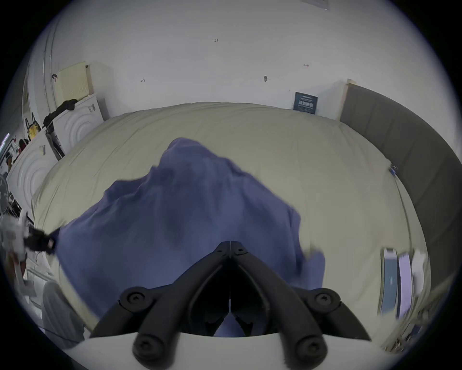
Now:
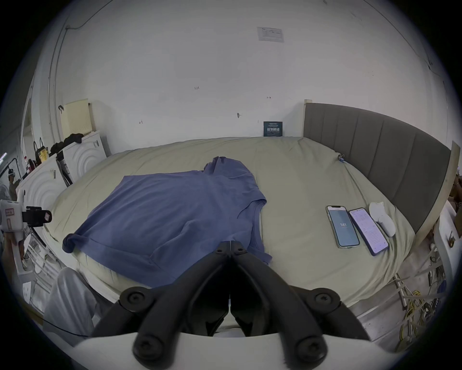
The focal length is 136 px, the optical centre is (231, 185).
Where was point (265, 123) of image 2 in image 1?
[297, 94]
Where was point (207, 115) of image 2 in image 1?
[225, 74]
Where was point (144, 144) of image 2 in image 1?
[146, 106]
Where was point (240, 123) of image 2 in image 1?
[266, 89]
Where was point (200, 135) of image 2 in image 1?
[213, 98]
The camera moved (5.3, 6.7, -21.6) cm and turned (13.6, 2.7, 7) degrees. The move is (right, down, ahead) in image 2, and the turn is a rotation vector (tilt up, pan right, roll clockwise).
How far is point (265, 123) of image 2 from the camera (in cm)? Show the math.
In image 1: (297, 94)
Lens distortion: too large to triangulate
Depth ~ 113.4 cm
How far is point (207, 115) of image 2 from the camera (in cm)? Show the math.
In image 1: (225, 74)
Lens distortion: too large to triangulate
Depth ~ 111.8 cm
